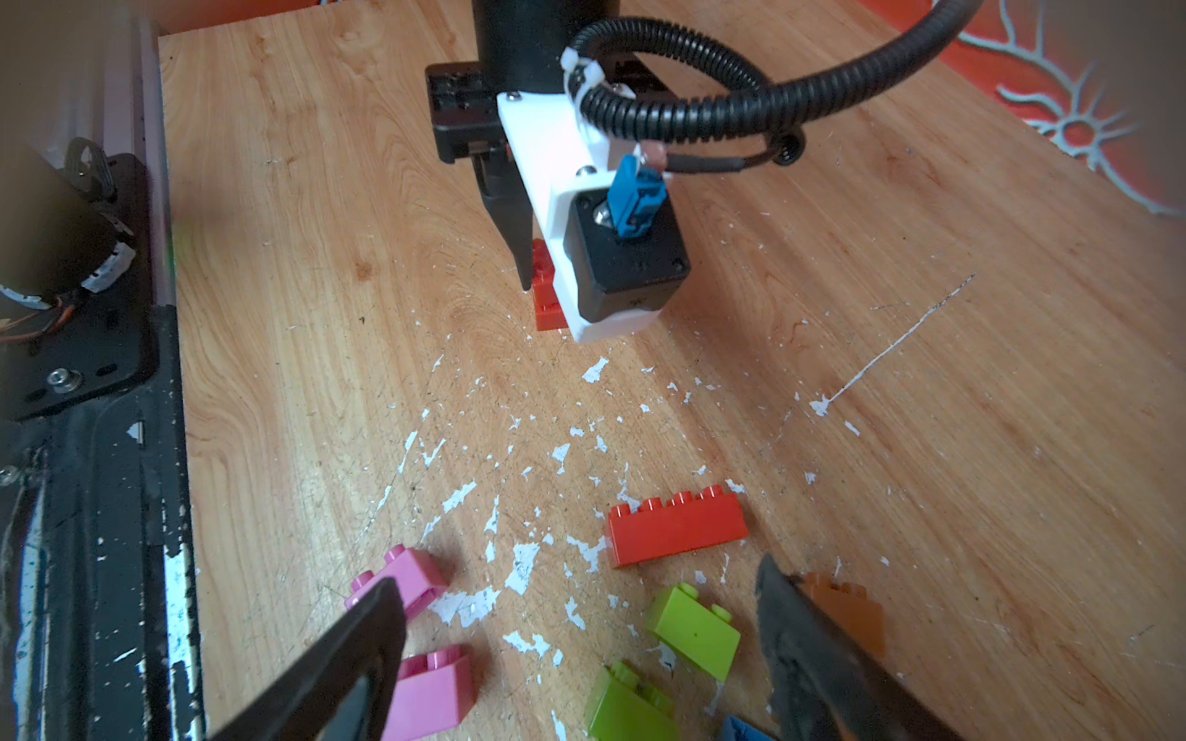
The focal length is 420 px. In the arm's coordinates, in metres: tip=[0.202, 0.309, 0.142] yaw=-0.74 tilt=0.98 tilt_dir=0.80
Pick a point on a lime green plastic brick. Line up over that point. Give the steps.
Lime green plastic brick: pixel (696, 625)
Where the gripper would land: (571, 606)
Gap right in the picture ≈ 0.053 m
Gap up in the picture ≈ -0.006 m
Picture right, in the arm's axes = (cos(yaw), sin(yaw)) = (cos(-0.74), sin(-0.74)) = (0.738, -0.674)
Picture up, in the arm's axes = (-sin(yaw), cos(yaw)) = (0.674, 0.738)
Move = gap right · picture right + gap up · picture up = 0.053 · (0.738, -0.674) + (-0.006) · (0.674, 0.738) = (0.035, -0.040) m
Goal = tip + move = (0.202, 0.309) + (0.035, -0.040) = (0.237, 0.269) m
Distance to move = √(0.035² + (-0.040)²) = 0.053 m
Lined up already (within 0.02 m)? 0.053 ≥ 0.02, so no
